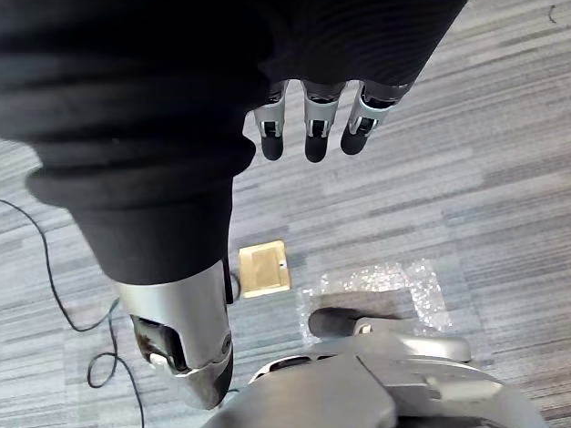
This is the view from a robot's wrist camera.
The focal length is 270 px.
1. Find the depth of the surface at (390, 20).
54 millimetres
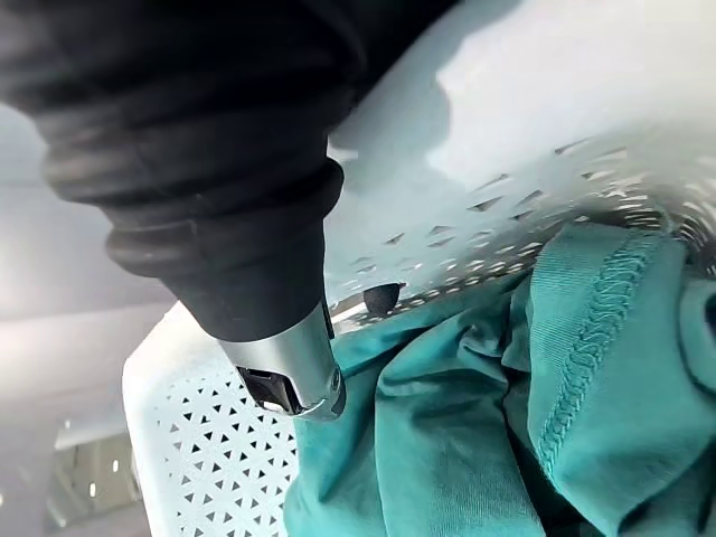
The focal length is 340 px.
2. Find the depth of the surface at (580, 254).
90 millimetres
